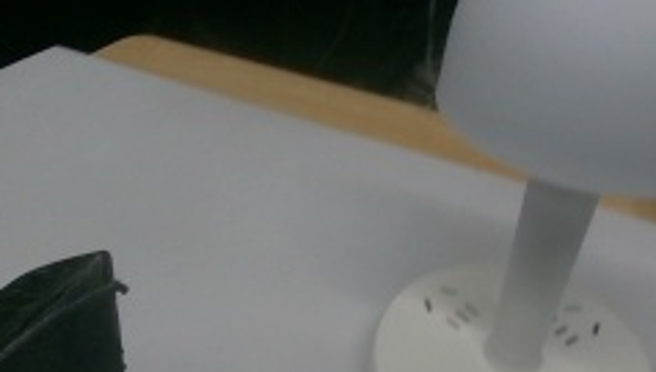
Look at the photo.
Let me know the depth of the thin stem at column 538, row 276. (in cm)
20.5cm
Let me know the depth of the dome shade at column 624, row 42. (in cm)
13.5cm
Let me know the depth of the spot at pixel column 417, row 78. (in cm)
182.9cm
Let me know the depth of the spot at pixel column 73, row 359. (in cm)
7.3cm
Let me know the depth of the spot at pixel column 378, row 282. (in cm)
31.7cm
Let me know the depth of the spot at pixel column 73, row 141. (in cm)
42.8cm
